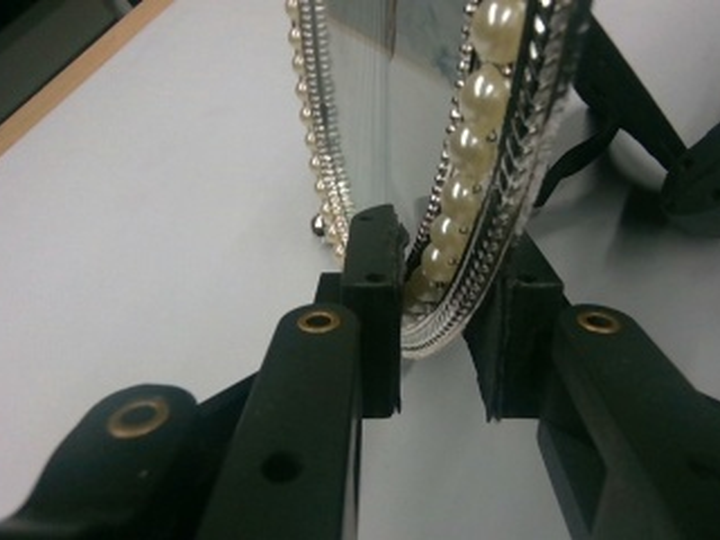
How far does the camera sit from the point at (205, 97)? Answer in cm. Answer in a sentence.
The distance between the lens and the point at (205, 97) is 28.3 centimeters.
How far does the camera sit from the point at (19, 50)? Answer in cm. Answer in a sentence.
The distance between the lens and the point at (19, 50) is 153.8 centimeters.
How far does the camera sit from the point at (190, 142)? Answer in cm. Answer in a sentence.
The distance between the lens and the point at (190, 142) is 26.1 centimeters.
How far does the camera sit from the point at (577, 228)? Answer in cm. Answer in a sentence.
The distance between the lens and the point at (577, 228) is 15.6 centimeters.
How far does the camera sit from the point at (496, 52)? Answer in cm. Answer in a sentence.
The distance between the lens and the point at (496, 52) is 6.5 centimeters.
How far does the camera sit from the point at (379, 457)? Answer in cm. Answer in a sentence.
The distance between the lens and the point at (379, 457) is 13.8 centimeters.
